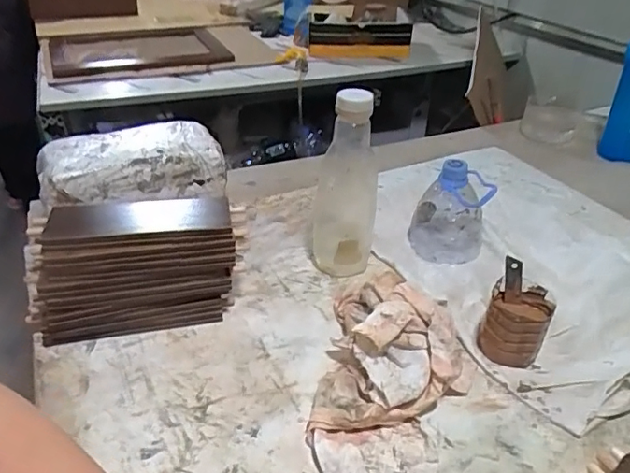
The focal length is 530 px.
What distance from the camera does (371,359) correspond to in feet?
1.671

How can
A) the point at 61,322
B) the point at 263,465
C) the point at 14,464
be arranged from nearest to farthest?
the point at 14,464, the point at 263,465, the point at 61,322

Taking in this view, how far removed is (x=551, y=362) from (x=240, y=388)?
327 millimetres

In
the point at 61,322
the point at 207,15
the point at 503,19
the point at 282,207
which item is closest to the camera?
the point at 61,322

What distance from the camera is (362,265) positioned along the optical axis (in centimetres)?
70.0

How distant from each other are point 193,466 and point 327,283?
0.288m

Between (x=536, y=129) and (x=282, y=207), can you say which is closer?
(x=282, y=207)

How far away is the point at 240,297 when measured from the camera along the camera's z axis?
2.120ft

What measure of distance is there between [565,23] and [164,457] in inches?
58.88

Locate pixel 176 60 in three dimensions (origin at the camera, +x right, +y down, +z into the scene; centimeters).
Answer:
(-46.0, -58.2, 178.4)

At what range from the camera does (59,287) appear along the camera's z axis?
0.542 meters

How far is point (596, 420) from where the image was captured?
0.494m

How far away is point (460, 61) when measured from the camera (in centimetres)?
164.6

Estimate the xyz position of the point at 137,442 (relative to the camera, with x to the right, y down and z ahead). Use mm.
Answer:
(-158, 184, 469)

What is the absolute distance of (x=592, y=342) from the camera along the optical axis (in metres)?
0.574

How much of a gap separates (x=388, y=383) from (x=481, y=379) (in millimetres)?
116

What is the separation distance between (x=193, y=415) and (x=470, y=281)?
1.237 ft

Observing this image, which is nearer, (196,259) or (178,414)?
(178,414)

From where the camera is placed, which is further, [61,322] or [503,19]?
[503,19]

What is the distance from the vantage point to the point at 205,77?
5.355 ft

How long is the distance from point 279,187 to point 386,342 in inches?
18.97

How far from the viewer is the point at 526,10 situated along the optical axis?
5.052 feet

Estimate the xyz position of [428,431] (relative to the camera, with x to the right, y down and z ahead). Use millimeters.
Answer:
(105, 181, 488)
